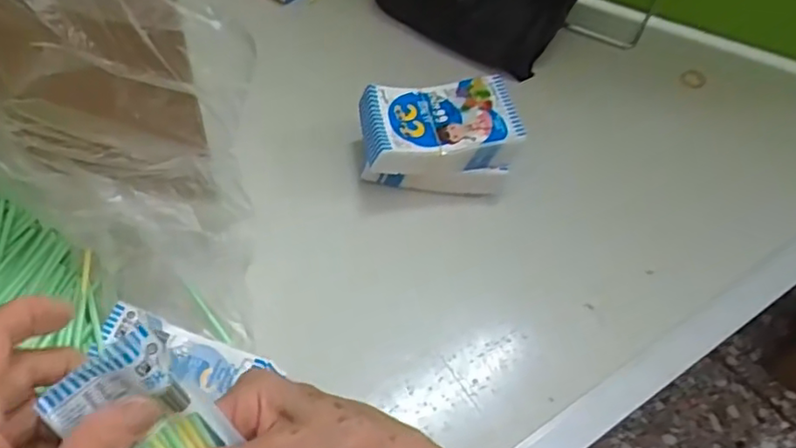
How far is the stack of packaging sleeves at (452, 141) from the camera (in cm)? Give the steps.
Opposite edges: (361, 131), (526, 131)
Physical span: about 12.5 cm
Span in pixels = 526 - 361 = 165 px
Focal length: about 620 px
Depth = focal length * physical span / span in pixels = 620 * 12.5 / 165 = 47.0 cm
